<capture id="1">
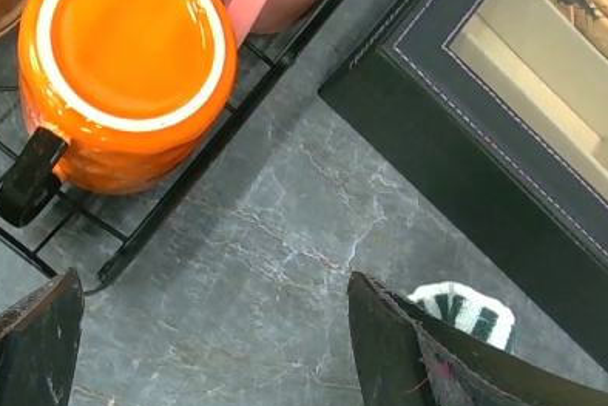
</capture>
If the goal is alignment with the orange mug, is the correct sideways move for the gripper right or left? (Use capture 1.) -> left
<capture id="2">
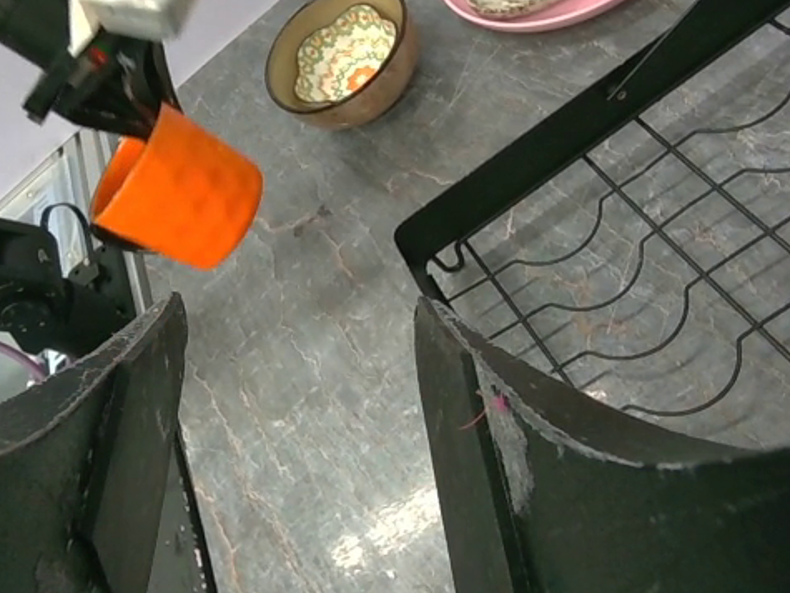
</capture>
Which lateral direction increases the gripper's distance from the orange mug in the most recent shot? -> right
